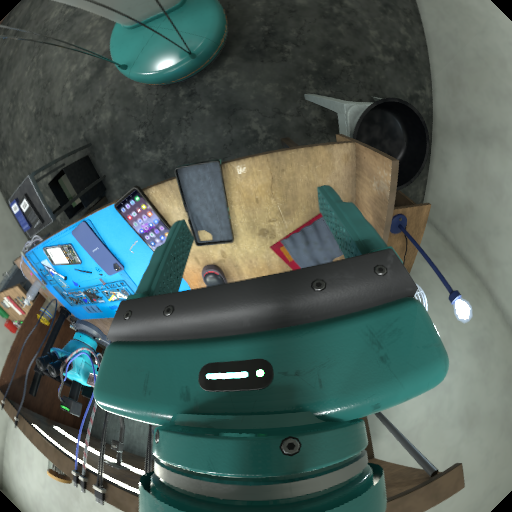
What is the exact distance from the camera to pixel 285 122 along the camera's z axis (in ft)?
2.996

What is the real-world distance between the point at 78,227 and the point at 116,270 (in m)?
0.162

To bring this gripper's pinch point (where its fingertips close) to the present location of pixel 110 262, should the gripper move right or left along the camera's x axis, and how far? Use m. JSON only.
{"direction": "left", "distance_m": 0.391}

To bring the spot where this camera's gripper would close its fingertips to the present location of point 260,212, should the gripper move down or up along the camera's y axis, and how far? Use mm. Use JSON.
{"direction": "up", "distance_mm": 56}

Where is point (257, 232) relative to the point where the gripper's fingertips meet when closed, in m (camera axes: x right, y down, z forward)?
(0.007, -0.019, 0.296)

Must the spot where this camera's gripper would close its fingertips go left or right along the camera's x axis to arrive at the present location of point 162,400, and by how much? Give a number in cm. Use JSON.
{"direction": "left", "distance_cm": 2.1}

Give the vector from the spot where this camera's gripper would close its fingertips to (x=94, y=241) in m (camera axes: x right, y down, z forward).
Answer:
(-0.410, -0.006, 0.275)

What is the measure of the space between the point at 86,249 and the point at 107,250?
0.079m

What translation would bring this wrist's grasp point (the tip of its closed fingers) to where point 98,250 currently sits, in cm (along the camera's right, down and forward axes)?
(-41.2, 1.7, 29.4)

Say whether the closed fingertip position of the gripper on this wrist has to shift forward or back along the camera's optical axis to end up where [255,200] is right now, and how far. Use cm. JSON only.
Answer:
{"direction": "forward", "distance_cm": 24.7}

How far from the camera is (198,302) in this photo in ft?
0.218

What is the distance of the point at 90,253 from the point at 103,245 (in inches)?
2.73

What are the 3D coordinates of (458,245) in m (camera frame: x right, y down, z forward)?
(1.307, -0.068, 0.899)

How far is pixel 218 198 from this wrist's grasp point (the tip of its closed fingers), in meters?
0.261

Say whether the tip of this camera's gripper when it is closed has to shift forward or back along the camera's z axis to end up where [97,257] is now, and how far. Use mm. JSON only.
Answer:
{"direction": "forward", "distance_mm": 309}

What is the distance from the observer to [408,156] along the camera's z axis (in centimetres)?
58.9

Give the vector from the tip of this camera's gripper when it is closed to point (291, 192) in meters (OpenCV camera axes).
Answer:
(0.072, -0.091, 0.238)

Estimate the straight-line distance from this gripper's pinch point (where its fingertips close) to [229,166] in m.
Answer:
0.242

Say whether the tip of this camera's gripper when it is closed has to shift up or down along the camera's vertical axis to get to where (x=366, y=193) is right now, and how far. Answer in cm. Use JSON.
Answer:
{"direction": "up", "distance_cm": 8.5}

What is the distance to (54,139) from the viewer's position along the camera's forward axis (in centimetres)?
76.2
